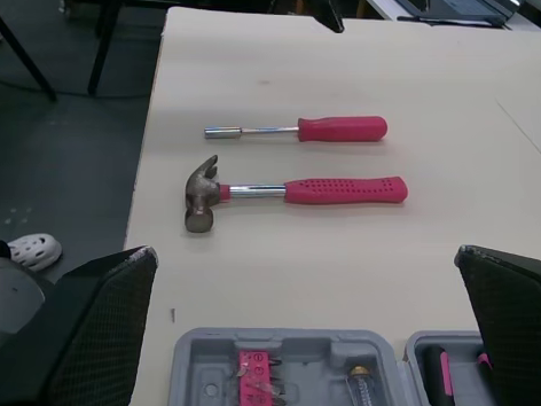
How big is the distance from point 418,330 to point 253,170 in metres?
0.20

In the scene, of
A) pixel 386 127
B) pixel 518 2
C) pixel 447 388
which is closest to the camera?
pixel 447 388

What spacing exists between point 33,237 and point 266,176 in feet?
2.97

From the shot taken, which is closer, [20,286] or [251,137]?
[20,286]

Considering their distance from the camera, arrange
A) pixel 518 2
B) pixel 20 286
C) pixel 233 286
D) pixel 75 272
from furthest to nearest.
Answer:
pixel 518 2
pixel 20 286
pixel 233 286
pixel 75 272

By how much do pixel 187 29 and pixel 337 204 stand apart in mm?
383

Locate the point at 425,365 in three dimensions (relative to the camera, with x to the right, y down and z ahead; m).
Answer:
(0.086, 0.090, 0.243)

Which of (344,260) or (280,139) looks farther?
(280,139)

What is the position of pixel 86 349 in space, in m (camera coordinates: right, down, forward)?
(-0.027, 0.022, 0.065)

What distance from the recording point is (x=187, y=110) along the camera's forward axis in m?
0.46

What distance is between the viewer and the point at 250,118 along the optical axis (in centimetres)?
45.2

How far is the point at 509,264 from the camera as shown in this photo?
0.08 meters

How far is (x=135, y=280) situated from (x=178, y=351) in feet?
0.54

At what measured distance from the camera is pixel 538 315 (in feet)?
0.23

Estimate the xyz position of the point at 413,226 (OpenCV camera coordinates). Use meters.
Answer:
(0.111, 0.018, 0.346)

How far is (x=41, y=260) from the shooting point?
41.74 inches

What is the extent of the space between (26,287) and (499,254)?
0.35m

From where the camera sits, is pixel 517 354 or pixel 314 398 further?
pixel 314 398

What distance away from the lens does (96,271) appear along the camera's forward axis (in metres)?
0.08

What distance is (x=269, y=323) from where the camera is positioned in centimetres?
27.3

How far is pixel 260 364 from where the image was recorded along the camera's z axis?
23.5 centimetres

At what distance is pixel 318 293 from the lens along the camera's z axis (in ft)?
0.96

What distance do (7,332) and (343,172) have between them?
11.43 inches
